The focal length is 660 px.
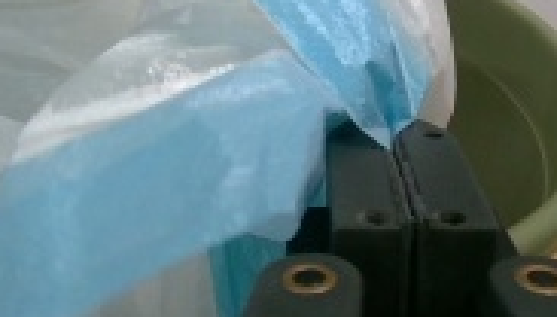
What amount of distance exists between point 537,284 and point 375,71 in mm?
52

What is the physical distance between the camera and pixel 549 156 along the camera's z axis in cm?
22.6

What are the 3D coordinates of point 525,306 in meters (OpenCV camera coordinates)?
(0.024, 0.014, 0.064)

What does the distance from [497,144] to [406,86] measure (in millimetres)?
167

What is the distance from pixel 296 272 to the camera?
0.07m

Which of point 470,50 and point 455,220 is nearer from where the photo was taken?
point 455,220

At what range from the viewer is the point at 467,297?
0.08m

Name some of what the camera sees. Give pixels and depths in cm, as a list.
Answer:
- bowl [537,102]: 24.0 cm

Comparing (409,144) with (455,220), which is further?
(409,144)

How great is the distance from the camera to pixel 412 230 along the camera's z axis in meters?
0.08

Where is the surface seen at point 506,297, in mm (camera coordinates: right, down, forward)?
(23, 14, 65)

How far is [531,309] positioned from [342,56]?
5.9 centimetres

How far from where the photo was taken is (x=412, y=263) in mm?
79

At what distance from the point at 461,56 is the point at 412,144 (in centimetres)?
19.5

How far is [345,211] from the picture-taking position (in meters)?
0.08

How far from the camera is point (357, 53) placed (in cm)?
11.0

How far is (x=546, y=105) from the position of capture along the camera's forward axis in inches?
9.18
